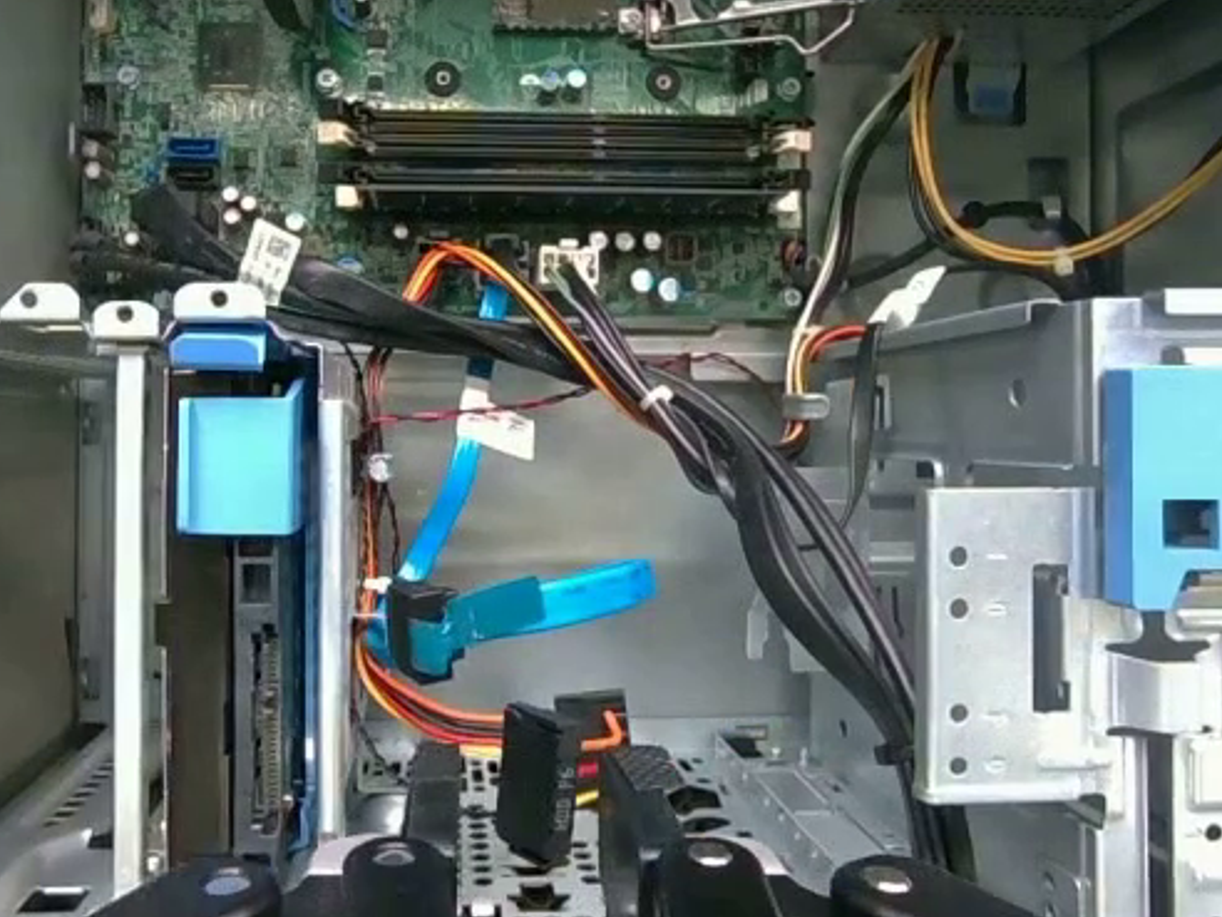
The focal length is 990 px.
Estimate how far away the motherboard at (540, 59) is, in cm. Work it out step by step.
True span ≈ 24.3 cm
Endpoints: (86, 56), (809, 62)
Apparent span = √((809 − 86)² + (62 − 56)²) = 723 px
Depth = focal length × true span ÷ apparent span = 990 × 24.3 ÷ 723 = 33.3 cm
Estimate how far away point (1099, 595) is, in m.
0.19
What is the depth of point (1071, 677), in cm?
18.8
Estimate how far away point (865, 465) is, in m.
0.26
